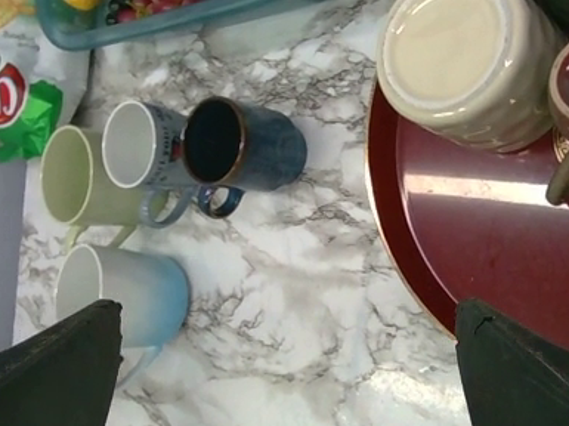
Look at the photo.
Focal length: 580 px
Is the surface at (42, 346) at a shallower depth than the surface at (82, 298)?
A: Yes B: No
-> A
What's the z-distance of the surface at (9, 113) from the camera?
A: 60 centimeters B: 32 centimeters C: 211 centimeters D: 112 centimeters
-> A
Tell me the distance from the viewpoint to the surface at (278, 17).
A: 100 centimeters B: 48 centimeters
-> B
